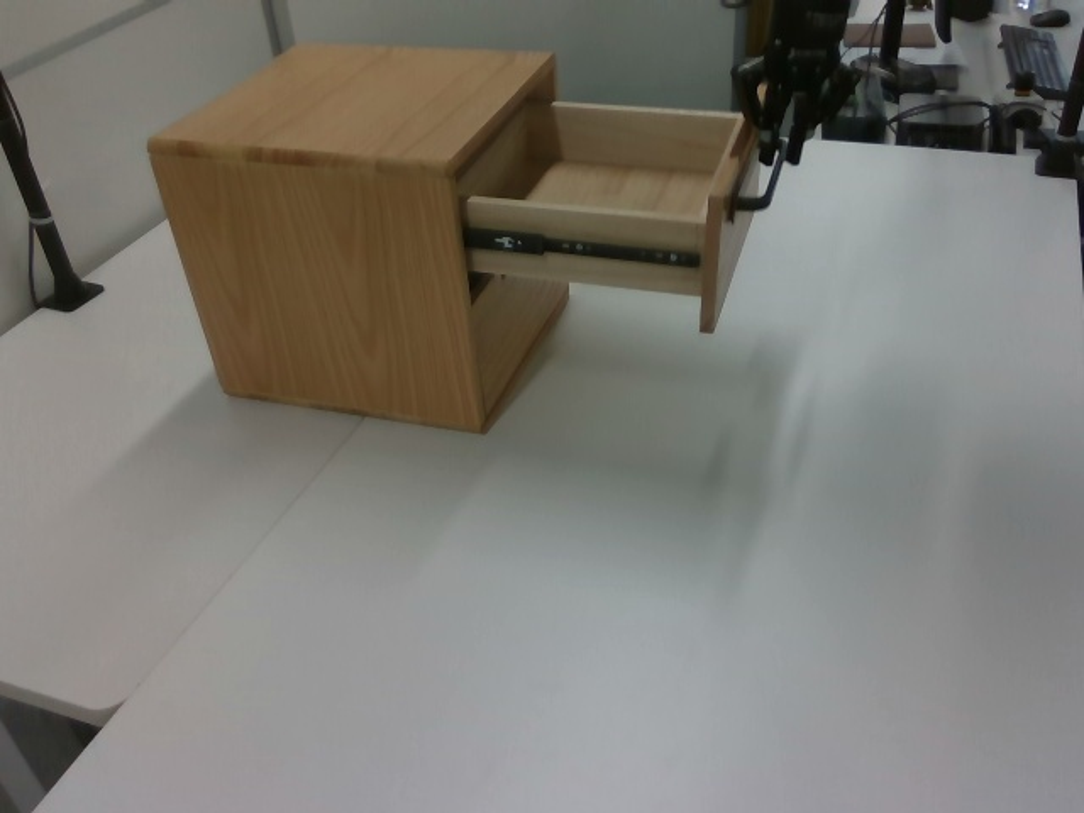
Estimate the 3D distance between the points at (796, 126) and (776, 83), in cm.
6.1
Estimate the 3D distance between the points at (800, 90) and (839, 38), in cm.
6.3
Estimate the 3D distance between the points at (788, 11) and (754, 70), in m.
0.06
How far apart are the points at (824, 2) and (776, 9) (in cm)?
4.8
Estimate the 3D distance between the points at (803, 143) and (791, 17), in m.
0.14
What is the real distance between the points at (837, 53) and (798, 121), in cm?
7.5
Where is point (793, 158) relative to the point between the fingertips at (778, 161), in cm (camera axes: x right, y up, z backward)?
1.4, 0.2, 0.7
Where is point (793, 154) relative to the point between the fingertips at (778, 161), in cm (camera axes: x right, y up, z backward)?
1.4, 0.5, 0.8
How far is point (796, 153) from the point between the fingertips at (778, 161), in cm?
2.2
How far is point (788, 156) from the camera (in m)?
1.09
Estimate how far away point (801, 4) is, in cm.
97.3
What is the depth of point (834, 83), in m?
1.05
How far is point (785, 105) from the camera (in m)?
1.04
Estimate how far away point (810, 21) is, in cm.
97.8
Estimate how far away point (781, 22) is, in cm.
99.3
